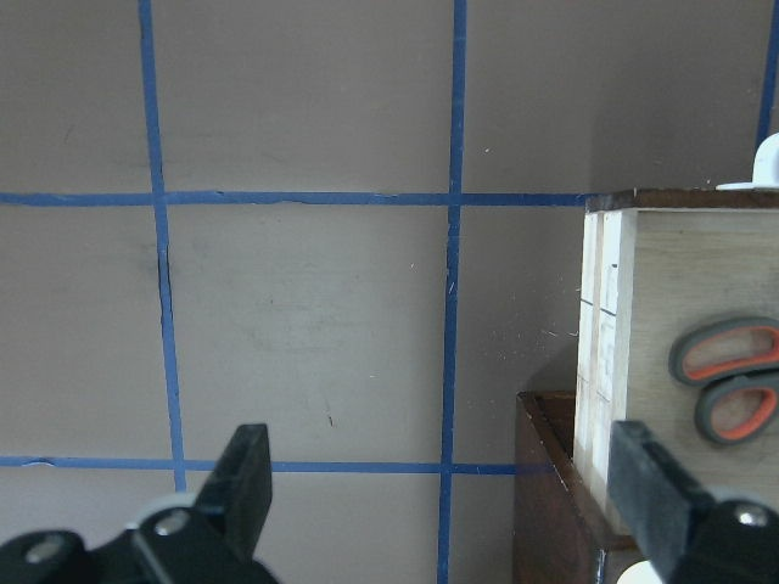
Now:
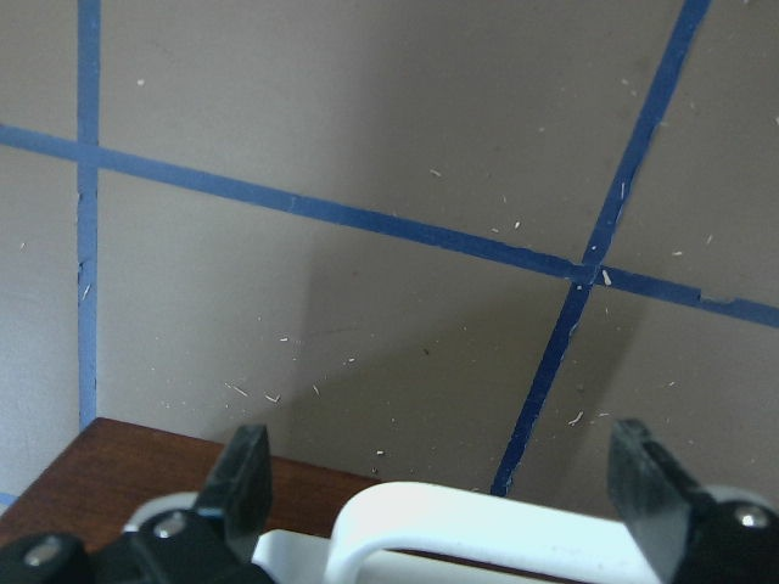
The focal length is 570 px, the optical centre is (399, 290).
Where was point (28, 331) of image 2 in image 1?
[411, 325]
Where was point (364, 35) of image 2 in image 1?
[607, 99]
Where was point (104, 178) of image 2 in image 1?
[463, 211]
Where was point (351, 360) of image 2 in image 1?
hidden
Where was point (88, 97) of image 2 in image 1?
[455, 166]
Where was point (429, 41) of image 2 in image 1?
[642, 94]
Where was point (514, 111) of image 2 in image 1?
[693, 119]
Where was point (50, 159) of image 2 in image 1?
[431, 207]
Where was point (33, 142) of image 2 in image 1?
[421, 199]
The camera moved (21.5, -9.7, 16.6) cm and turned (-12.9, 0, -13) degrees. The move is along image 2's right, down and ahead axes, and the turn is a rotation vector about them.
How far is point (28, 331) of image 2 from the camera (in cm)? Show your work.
In image 1: (411, 325)
Lens distortion: small
Corrected for the turn = (411, 325) rotated by (12.9, 0, 13) degrees = (418, 199)
Parallax in x = 418 - 28 = 390 px
Pixels from centre = 418 - 399 = 19 px
Depth = (focal length * move right - pixels from centre * move ahead) / parallax = (570 * 21.5 - 19 * 16.6) / 390 = (12255 - 315.4) / 390 = 11939.6 / 390 = 30.6 cm
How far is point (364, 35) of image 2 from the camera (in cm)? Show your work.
In image 1: (607, 99)
Lens distortion: small
Corrected for the turn = (607, 99) rotated by (12.9, 0, 13) degrees = (684, 3)
Parallax in x = 684 - 364 = 320 px
Pixels from centre = 684 - 399 = 285 px
Depth = (focal length * move right - pixels from centre * move ahead) / parallax = (570 * 21.5 - 285 * 16.6) / 320 = (12255 - 4731) / 320 = 7524 / 320 = 23.5 cm
